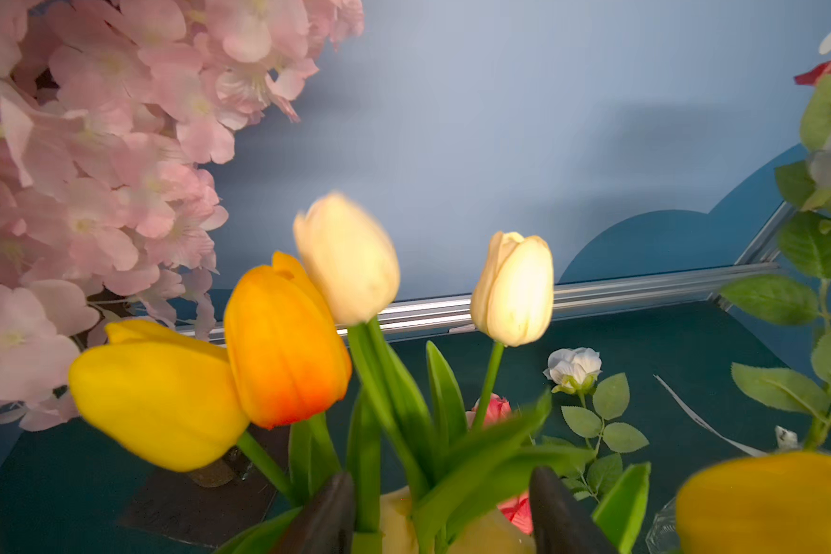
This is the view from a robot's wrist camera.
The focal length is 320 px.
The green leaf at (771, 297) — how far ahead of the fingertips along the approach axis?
approximately 13.0 centimeters
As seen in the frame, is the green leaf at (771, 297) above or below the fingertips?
above
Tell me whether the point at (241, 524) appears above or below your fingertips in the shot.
below
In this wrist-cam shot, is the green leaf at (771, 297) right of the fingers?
yes
